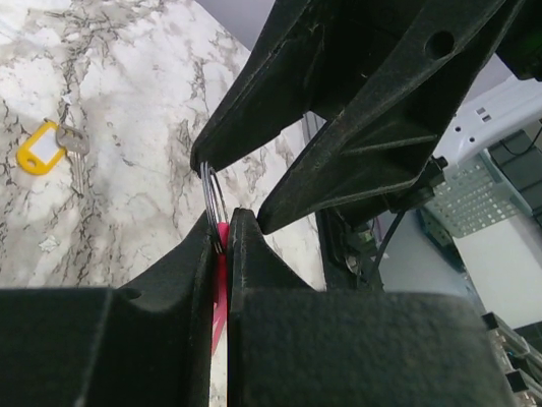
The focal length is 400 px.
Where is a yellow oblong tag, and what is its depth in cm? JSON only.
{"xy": [40, 153], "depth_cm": 25.3}
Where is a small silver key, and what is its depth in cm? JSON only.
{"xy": [71, 137], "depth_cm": 27.8}
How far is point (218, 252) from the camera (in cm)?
9.9
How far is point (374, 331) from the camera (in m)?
0.03
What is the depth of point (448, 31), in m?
0.12
